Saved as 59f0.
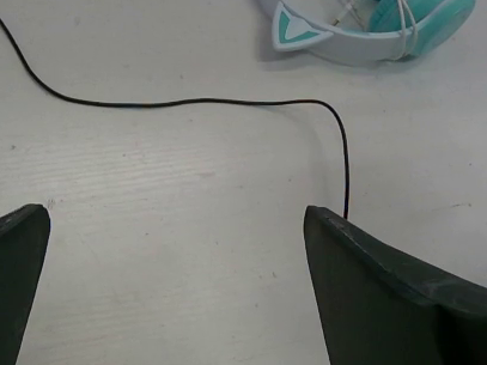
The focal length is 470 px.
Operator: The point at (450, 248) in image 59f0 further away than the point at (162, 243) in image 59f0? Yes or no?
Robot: Yes
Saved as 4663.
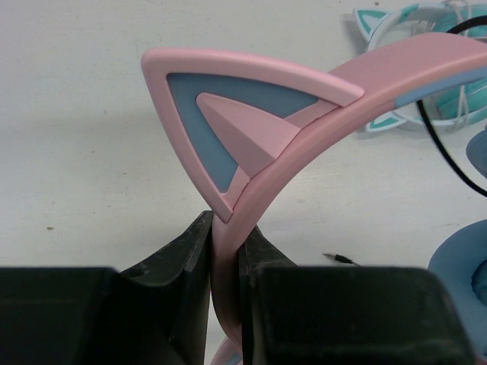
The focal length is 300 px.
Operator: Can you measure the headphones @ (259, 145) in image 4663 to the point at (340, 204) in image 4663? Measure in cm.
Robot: Best guess: 32.9 centimeters.
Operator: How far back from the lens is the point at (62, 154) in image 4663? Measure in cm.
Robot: Close to 35.9 centimeters.
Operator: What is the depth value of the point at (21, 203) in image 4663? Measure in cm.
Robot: 34.7 centimeters, roughly.
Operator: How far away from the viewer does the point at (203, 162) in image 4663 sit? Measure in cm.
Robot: About 8.6 centimeters.
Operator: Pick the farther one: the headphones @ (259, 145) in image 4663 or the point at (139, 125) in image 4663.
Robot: The point at (139, 125) in image 4663 lies farther out.
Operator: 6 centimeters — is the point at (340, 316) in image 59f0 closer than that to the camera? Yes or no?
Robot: No
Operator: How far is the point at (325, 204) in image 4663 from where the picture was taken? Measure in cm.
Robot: Maybe 38.2 centimeters.
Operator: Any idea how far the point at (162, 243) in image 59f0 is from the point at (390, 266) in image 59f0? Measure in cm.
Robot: That's roughly 20.3 centimeters.
